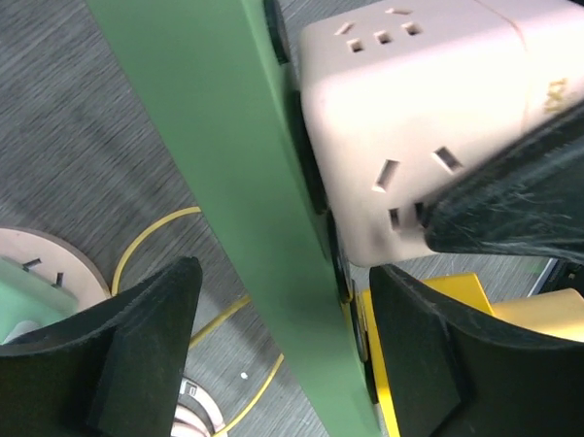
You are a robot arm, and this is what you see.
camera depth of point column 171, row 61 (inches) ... 3.0
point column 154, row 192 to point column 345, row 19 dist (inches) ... 6.0
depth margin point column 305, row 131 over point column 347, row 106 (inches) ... 1.0
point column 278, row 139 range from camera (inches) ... 3.4
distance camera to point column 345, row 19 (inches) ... 4.0
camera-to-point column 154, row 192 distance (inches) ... 8.5
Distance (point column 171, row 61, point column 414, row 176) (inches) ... 2.2
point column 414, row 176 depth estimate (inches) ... 3.4
